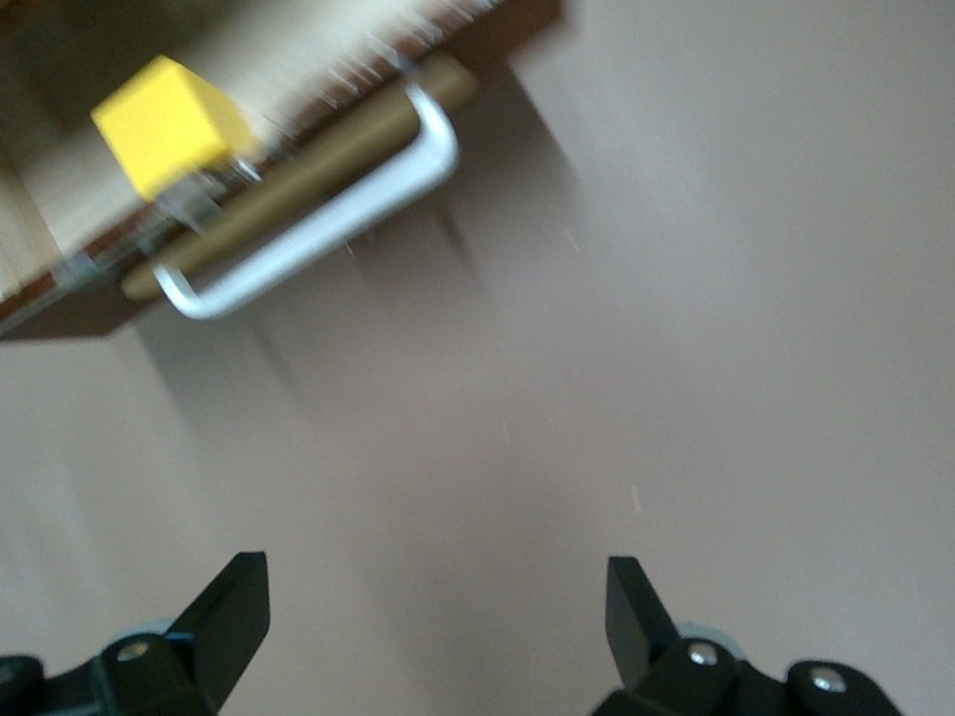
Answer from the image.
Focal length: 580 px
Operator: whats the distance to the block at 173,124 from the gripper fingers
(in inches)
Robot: Close to 9.7 in.
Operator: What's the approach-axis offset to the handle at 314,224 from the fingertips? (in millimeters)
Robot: That'd be 162 mm.
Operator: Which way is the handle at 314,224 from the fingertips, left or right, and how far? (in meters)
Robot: Best guess: 0.078 m left.
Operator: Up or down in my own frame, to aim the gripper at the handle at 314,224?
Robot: Move up.
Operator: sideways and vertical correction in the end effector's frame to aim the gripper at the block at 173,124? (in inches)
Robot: The gripper should go 5.3 in left and 6.3 in up.
